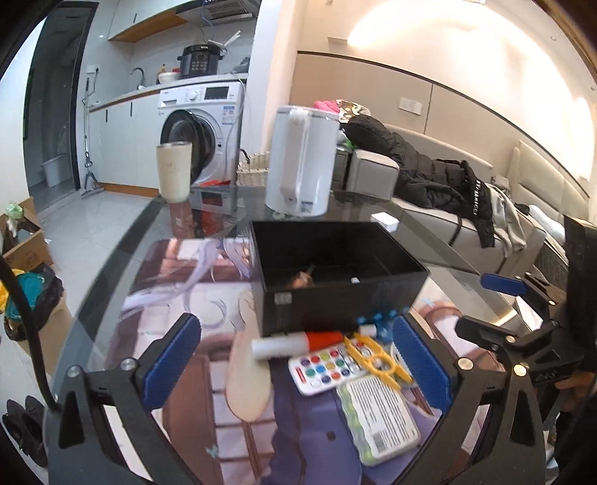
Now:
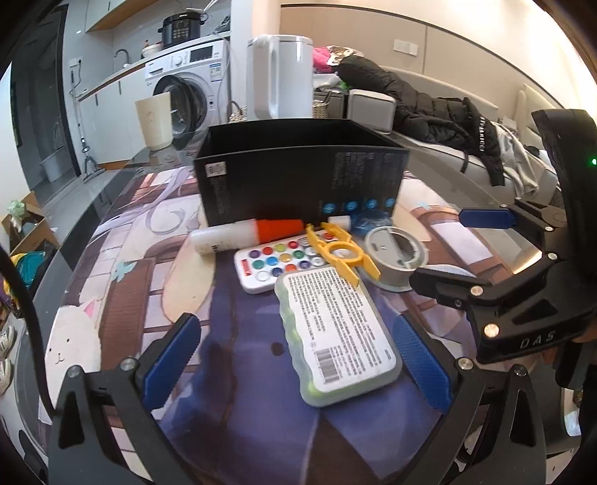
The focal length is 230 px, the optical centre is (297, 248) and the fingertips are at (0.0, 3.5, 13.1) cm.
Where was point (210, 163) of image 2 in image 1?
[278, 292]
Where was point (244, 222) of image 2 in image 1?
[296, 335]
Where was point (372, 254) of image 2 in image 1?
[399, 363]
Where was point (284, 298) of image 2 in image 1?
[347, 400]
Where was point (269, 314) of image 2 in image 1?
[323, 411]
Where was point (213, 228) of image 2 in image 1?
[271, 338]
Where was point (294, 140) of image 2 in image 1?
[329, 245]
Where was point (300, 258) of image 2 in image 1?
[342, 366]
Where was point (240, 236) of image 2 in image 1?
[296, 349]
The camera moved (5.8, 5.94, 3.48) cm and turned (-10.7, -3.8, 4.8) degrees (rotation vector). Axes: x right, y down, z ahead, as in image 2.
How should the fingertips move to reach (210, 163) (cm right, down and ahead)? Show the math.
In image 1: (278, 292)
Lens distortion: too large to triangulate
Depth by eye ≈ 13.8 cm
Right of the camera ≈ -5.8 cm
Down from the camera ≈ -5.7 cm
From the fingertips = (right, down, depth) - fingertips = (-5.8, -5.7, 13.8) - (0.0, 3.5, 13.1) = (-5.8, -9.2, 0.7) cm
Between the fingers? no
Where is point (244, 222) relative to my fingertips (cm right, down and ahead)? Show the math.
In image 1: (296, 335)
Lens distortion: small
Corrected for the turn = (296, 335) rotated by (10.7, 3.8, -4.8) degrees = (316, 288)
Disparity in x = 316 - 244 = 72 px
Pixels from centre = 316 - 297 = 19 px
Depth = (focal length * move right - pixels from centre * move ahead) / disparity = (230 * 5.8 - 19 * 3.48) / 72 = (1334 - 66.12) / 72 = 1267.88 / 72 = 17.6 cm
Right of the camera ≈ -4.2 cm
Down from the camera ≈ -2.0 cm
From the fingertips = (right, down, depth) - fingertips = (-4.2, -2.0, 17.6) - (0.0, 3.5, 13.1) = (-4.2, -5.5, 4.5) cm
Between the fingers? no
